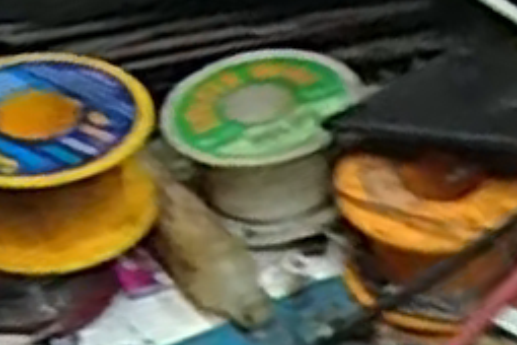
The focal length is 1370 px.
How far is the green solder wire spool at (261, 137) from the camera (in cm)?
38.5
